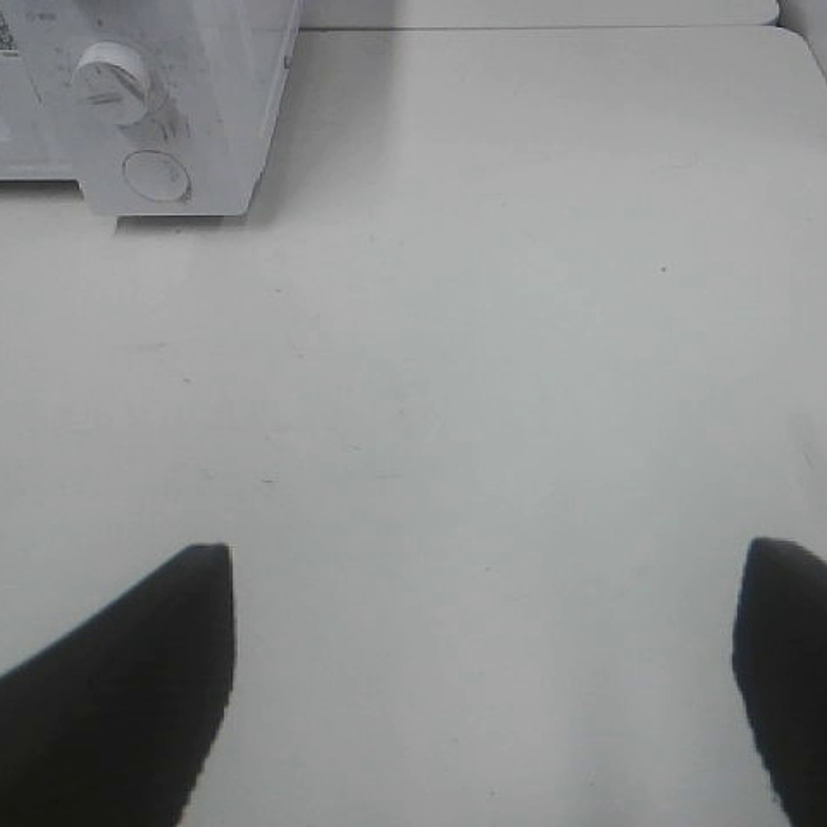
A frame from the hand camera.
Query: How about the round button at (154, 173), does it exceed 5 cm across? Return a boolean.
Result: false
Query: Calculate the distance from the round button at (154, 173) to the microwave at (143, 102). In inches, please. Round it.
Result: Looks like 2 in.
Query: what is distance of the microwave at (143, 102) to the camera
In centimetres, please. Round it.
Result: The camera is 44 cm from the microwave at (143, 102).
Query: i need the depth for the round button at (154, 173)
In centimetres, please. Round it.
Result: Depth: 49 cm.
